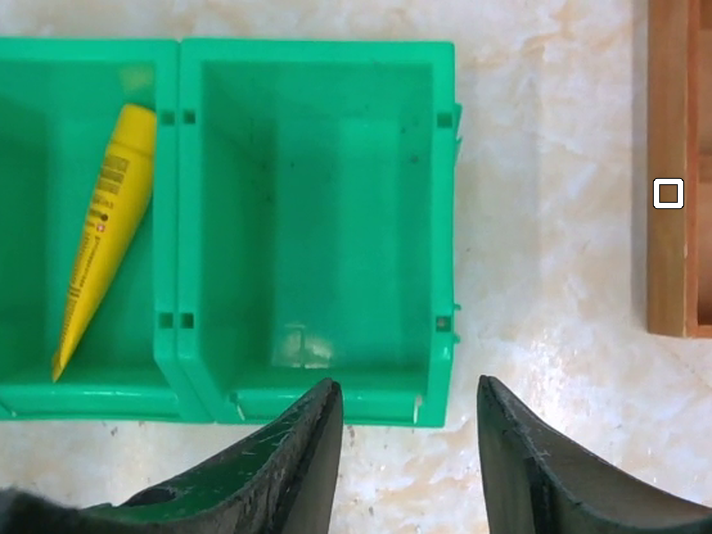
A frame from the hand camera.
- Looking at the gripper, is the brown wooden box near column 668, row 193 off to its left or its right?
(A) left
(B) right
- B
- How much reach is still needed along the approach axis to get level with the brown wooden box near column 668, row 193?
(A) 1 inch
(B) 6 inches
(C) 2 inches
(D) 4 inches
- B
